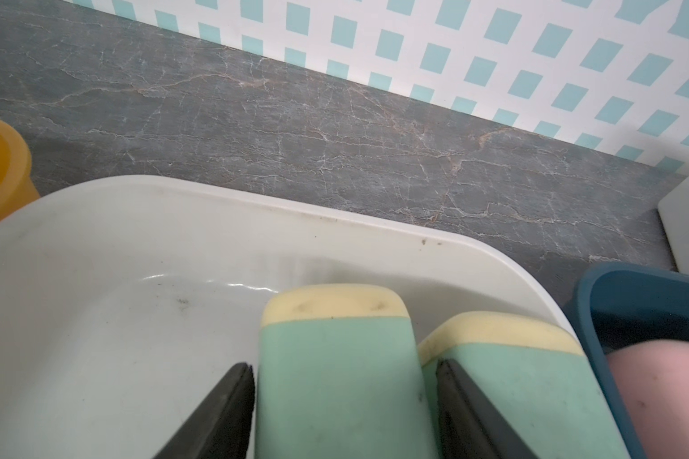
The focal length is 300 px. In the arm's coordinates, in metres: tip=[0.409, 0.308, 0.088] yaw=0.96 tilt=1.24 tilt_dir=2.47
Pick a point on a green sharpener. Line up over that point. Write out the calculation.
Green sharpener: pixel (335, 416)
Spot straight below the gripper: (345, 387)
Error right in the image ≈ -0.005 m
Error up in the image ≈ -0.009 m
Image right, in the arm's axes = (cos(yaw), sin(yaw)) = (cos(0.96), sin(0.96)) = (0.574, 0.819)
Image up, in the arm's axes = (-sin(yaw), cos(yaw)) = (-0.819, 0.574)
Move = error right · image right + error up · image up = -0.005 · (0.574, 0.819) + (-0.009) · (-0.819, 0.574) = (0.005, -0.009) m
New position = tip + move = (0.409, 0.308) + (0.005, -0.009) = (0.414, 0.299) m
Distance to move = √(0.005² + (-0.009)²) = 0.010 m
Lined up already (within 0.02 m)? 0.010 < 0.02, so yes
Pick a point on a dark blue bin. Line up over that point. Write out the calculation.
Dark blue bin: pixel (645, 290)
Spot straight below the gripper: (345, 387)
Error right in the image ≈ 0.178 m
Error up in the image ≈ 0.063 m
Image right, in the arm's axes = (cos(yaw), sin(yaw)) = (cos(0.96), sin(0.96)) = (0.574, 0.819)
Image up, in the arm's axes = (-sin(yaw), cos(yaw)) = (-0.819, 0.574)
Move = error right · image right + error up · image up = 0.178 · (0.574, 0.819) + 0.063 · (-0.819, 0.574) = (0.051, 0.182) m
New position = tip + move = (0.409, 0.308) + (0.051, 0.182) = (0.460, 0.490) m
Distance to move = √(0.051² + 0.182²) = 0.189 m
Lined up already (within 0.02 m)? 0.189 ≥ 0.02, so no
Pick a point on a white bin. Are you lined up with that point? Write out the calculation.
White bin: pixel (152, 216)
Spot straight below the gripper: (345, 387)
Error right in the image ≈ -0.095 m
Error up in the image ≈ 0.074 m
Image right, in the arm's axes = (cos(yaw), sin(yaw)) = (cos(0.96), sin(0.96)) = (0.574, 0.819)
Image up, in the arm's axes = (-sin(yaw), cos(yaw)) = (-0.819, 0.574)
Move = error right · image right + error up · image up = -0.095 · (0.574, 0.819) + 0.074 · (-0.819, 0.574) = (-0.115, -0.035) m
New position = tip + move = (0.409, 0.308) + (-0.115, -0.035) = (0.294, 0.273) m
Distance to move = √((-0.115)² + (-0.035)²) = 0.120 m
Lined up (within 0.02 m)? 0.120 ≥ 0.02, so no
